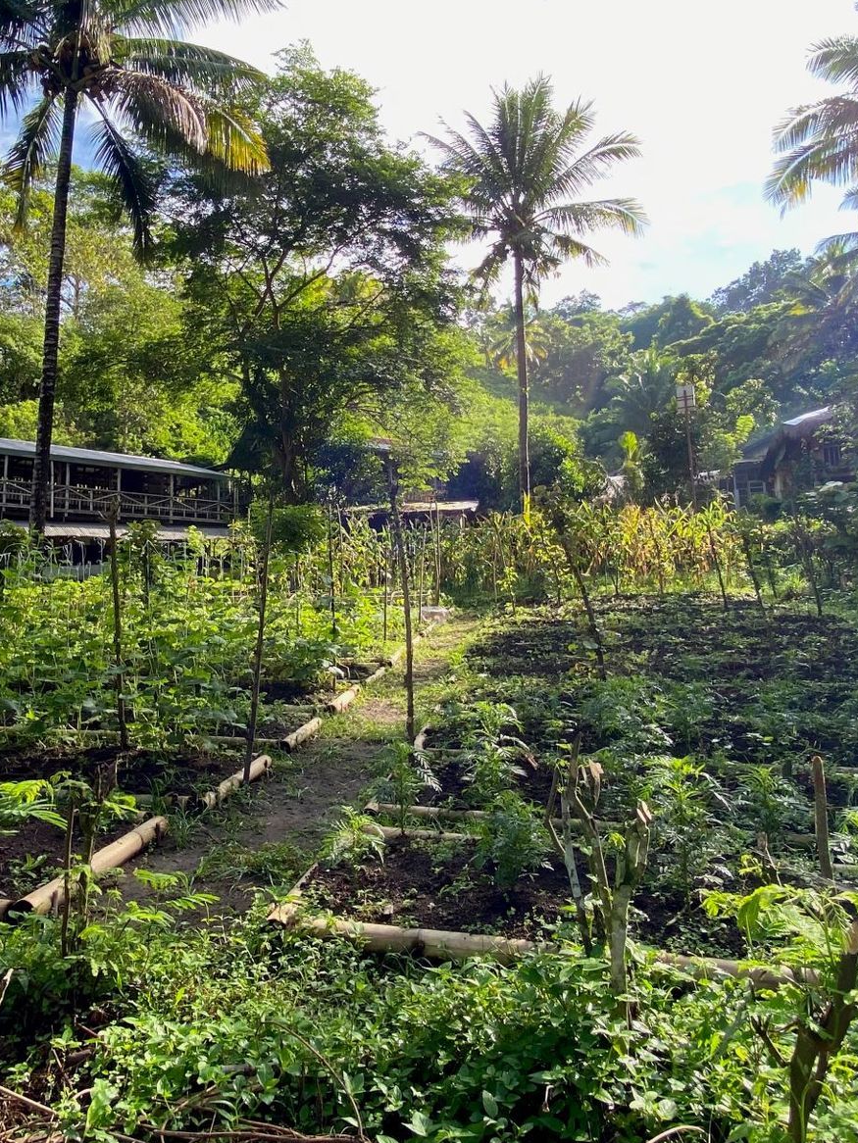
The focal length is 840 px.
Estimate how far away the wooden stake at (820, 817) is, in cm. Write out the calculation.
Endpoints: (814, 755), (826, 881)
True size ≈ 34.0 cm
Apparent size = √((826 - 814)² + (881 - 755)²) = 127 px
Distance from the camera = focal length · true size / apparent size = 840 · 34.0 / 127 = 224.9 cm
